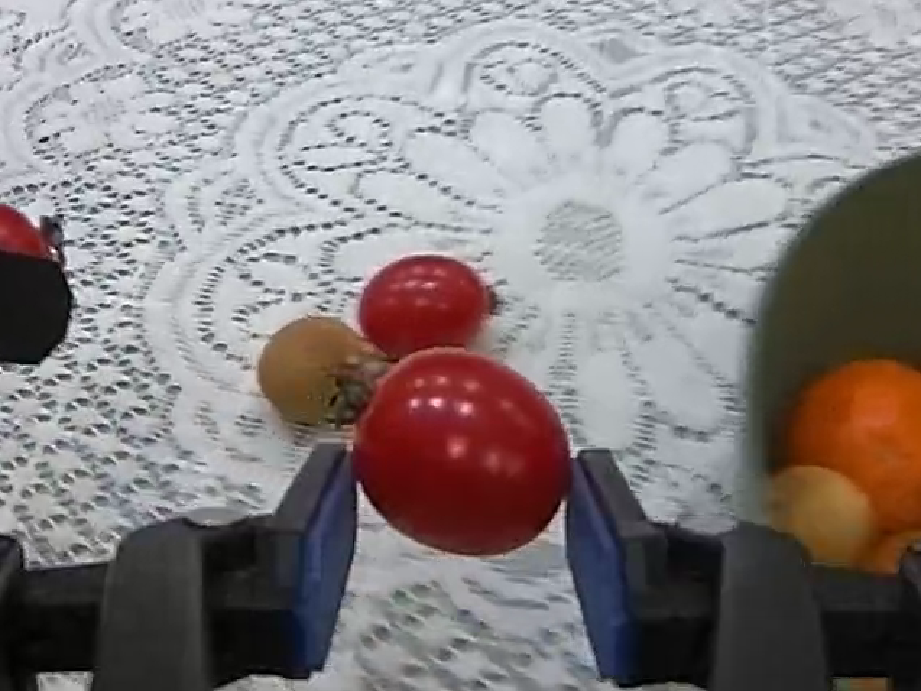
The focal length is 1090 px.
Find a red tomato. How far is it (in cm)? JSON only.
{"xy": [460, 454], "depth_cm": 13.6}
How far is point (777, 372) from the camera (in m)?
0.218
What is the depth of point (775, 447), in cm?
22.9
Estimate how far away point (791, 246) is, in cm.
21.3
